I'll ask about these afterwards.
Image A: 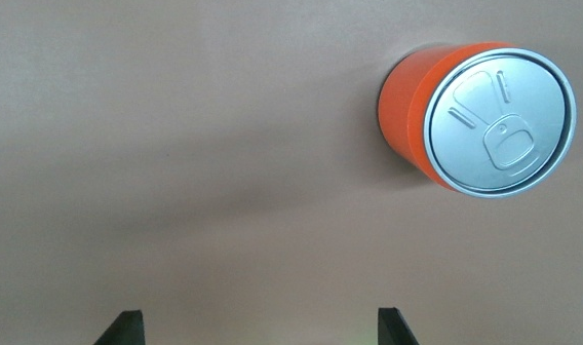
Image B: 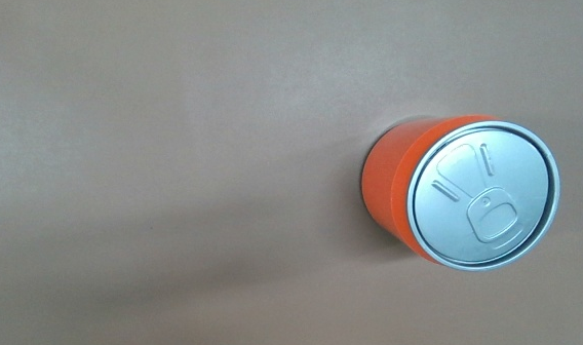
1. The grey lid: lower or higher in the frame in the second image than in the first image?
lower
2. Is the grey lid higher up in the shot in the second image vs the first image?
no
